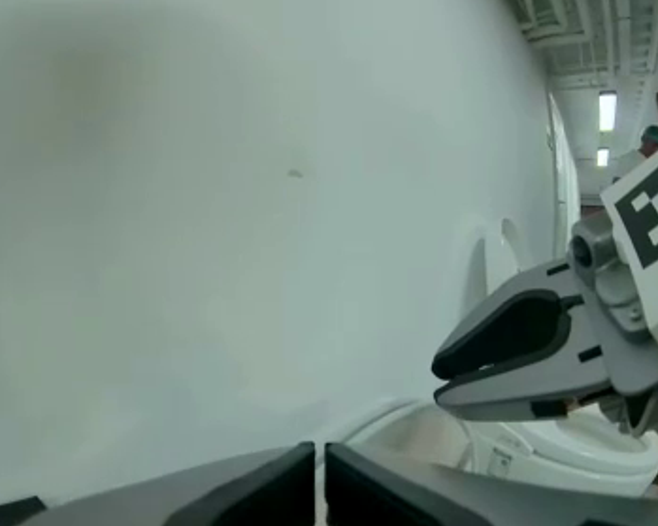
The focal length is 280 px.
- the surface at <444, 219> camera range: 71.2 centimeters.
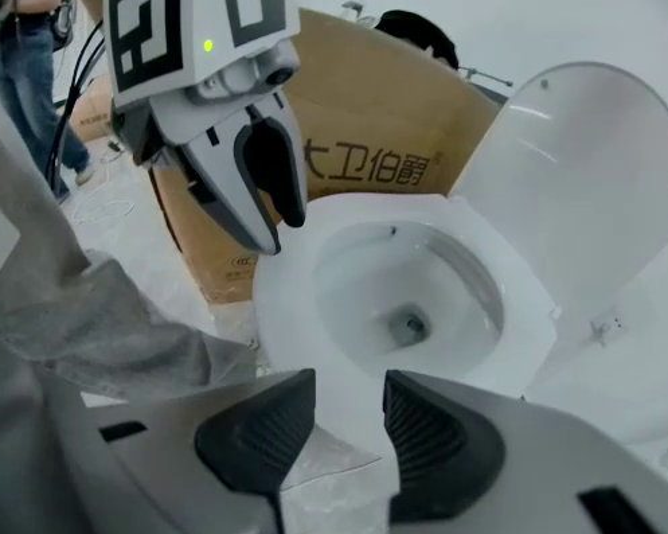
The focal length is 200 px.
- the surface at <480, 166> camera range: 35.8 centimeters.
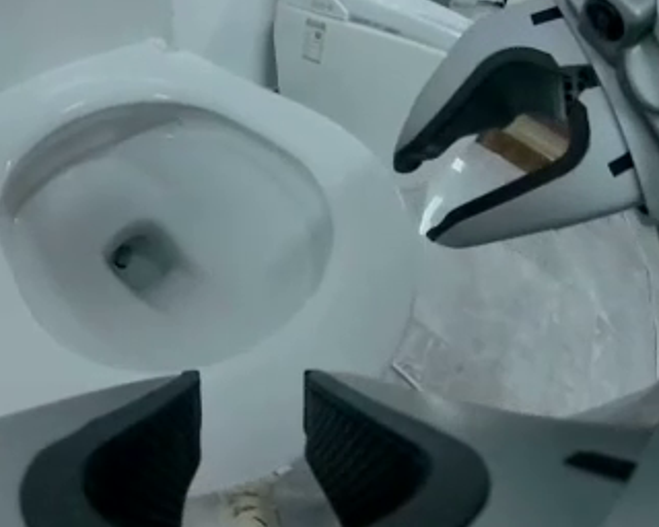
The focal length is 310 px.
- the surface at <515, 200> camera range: 13.3 centimeters.
